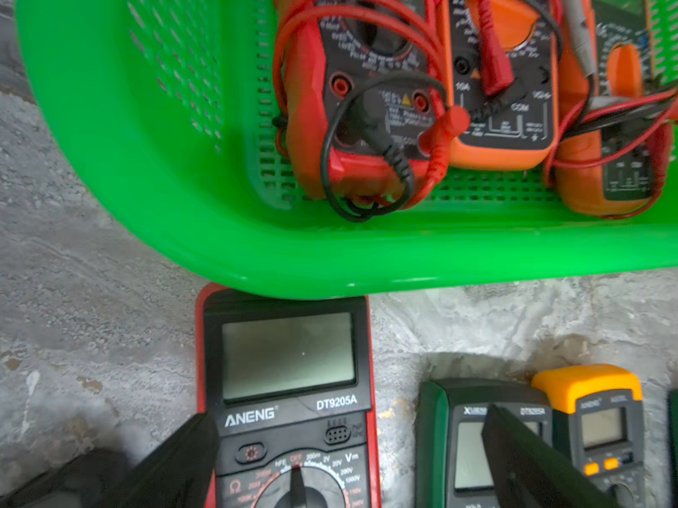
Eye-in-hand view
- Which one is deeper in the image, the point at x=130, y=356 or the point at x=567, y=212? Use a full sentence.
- Between the point at x=567, y=212 and the point at x=130, y=356, the more distant from the lens is the point at x=567, y=212.
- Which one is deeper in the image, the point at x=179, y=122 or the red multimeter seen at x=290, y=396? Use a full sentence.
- Between the red multimeter seen at x=290, y=396 and the point at x=179, y=122, the more distant from the lens is the red multimeter seen at x=290, y=396.
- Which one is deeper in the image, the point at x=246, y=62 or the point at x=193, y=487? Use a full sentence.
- Between the point at x=193, y=487 and the point at x=246, y=62, the more distant from the lens is the point at x=246, y=62.
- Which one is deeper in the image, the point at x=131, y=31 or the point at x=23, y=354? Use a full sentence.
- Between the point at x=23, y=354 and the point at x=131, y=31, the more distant from the lens is the point at x=23, y=354.
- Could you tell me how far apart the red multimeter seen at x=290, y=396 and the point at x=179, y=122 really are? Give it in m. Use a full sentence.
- Going straight from the red multimeter seen at x=290, y=396 to the point at x=179, y=122 covers 0.115 metres.
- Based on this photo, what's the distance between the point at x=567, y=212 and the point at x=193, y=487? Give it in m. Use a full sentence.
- Measured point to point, the point at x=567, y=212 and the point at x=193, y=487 are 0.275 metres apart.
